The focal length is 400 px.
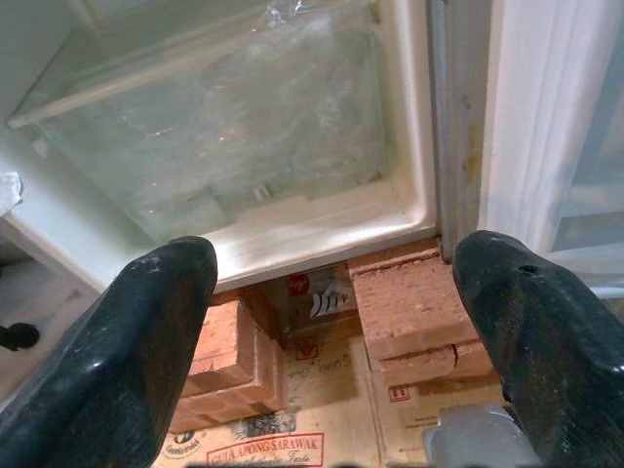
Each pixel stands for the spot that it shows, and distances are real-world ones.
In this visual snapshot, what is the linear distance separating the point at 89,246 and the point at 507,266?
48.7 cm

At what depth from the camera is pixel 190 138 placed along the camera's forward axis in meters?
0.441

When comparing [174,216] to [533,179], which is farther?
[174,216]

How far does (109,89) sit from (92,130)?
5.6 centimetres

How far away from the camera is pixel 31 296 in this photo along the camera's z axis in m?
0.916

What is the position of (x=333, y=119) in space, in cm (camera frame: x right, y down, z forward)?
(2.0, -12.5, 43.9)

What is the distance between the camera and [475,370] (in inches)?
19.97

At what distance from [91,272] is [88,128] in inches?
6.47

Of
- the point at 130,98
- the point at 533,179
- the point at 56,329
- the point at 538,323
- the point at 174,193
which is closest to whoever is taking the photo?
the point at 538,323

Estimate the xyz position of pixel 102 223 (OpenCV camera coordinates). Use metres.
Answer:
(-0.258, -0.011, 0.483)

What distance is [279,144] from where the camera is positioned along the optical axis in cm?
45.9

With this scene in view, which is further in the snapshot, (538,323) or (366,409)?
(366,409)

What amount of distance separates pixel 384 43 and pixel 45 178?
37.1 cm

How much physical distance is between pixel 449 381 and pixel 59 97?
0.581 meters

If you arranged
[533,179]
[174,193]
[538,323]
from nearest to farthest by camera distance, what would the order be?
1. [538,323]
2. [533,179]
3. [174,193]

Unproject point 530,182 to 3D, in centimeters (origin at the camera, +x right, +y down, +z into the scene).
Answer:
(13.5, -3.1, 24.9)

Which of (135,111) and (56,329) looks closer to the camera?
(135,111)

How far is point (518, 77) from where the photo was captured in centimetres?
21.7

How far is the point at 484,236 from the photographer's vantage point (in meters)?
0.095

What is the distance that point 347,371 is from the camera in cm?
61.6

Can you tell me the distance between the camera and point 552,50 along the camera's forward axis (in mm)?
184

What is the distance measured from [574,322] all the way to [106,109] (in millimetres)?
446

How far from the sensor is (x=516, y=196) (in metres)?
0.277
